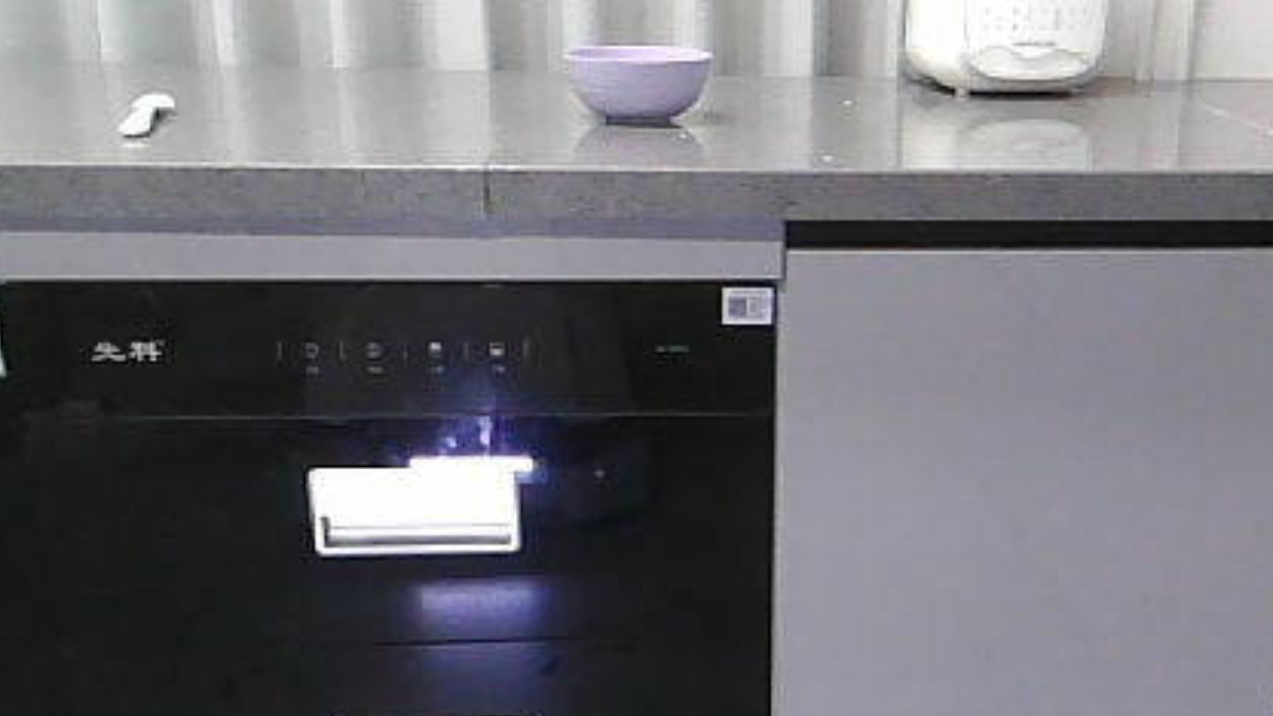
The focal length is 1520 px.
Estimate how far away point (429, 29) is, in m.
1.690
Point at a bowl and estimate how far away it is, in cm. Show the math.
Location: (625, 81)
Endpoints: (570, 84), (702, 84)
Size in the image = 702 − 570 = 132 px
True size ≈ 11.6 cm
Distance from the camera = focal length × true size / size in the image = 1520 × 11.6 / 132 = 133.6 cm
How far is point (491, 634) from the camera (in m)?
1.268
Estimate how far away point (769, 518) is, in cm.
128.8
